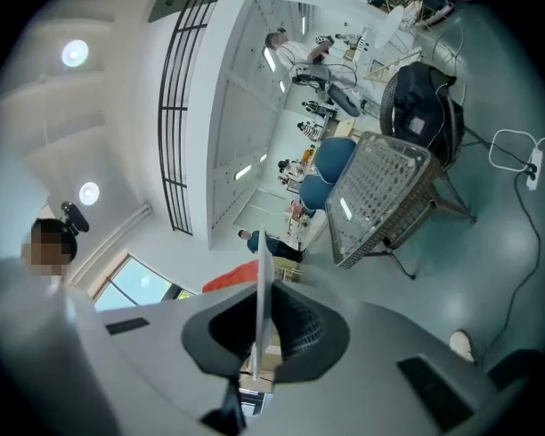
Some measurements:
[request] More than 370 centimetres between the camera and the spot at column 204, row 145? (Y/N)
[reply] N
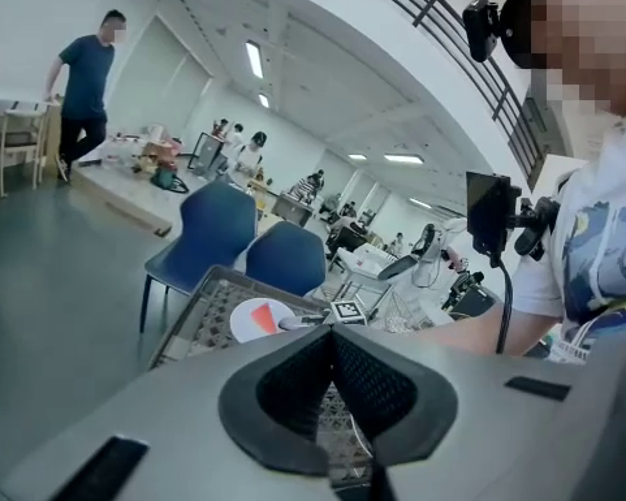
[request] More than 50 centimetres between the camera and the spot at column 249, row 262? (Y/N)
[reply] Y
